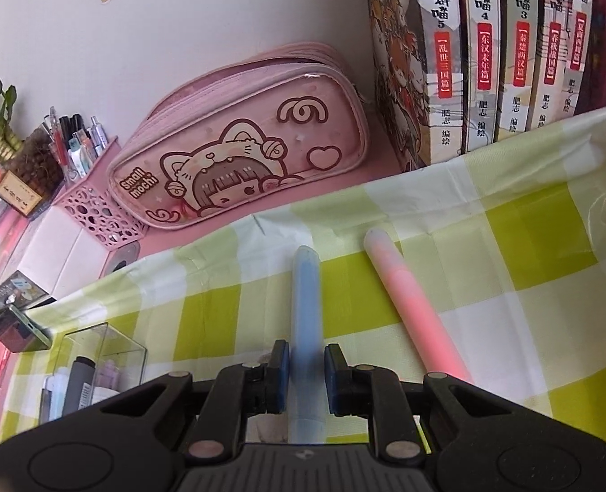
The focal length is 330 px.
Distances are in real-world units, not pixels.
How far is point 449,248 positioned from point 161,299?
0.219m

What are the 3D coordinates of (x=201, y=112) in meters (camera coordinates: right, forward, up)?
(-0.069, 0.211, 0.093)

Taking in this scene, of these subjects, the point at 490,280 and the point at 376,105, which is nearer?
the point at 490,280

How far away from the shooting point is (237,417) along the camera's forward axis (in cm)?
6.4

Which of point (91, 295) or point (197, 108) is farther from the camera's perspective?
point (91, 295)

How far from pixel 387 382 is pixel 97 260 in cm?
36.3

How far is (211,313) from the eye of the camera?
22.3 cm

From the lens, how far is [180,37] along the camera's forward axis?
9.44 inches

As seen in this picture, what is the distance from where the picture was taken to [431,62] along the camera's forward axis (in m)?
0.115

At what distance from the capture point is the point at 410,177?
0.518ft

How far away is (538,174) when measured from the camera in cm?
14.1

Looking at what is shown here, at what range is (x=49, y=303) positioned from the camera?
0.273 meters

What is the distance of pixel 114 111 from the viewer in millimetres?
288

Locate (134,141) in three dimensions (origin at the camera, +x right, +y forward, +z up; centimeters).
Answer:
(-13.1, 23.0, 8.4)

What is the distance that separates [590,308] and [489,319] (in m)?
0.057

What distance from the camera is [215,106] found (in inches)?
8.23

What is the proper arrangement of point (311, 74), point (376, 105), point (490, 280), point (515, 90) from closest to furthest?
point (515, 90) < point (490, 280) < point (311, 74) < point (376, 105)

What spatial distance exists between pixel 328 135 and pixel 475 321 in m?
0.158

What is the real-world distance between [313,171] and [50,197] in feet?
0.945

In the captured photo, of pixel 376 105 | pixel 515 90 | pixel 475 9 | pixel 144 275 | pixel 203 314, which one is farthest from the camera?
pixel 376 105

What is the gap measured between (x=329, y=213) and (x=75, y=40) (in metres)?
0.297

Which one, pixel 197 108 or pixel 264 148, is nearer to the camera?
pixel 197 108

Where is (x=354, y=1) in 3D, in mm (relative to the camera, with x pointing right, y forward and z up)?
(42, 220, 203)
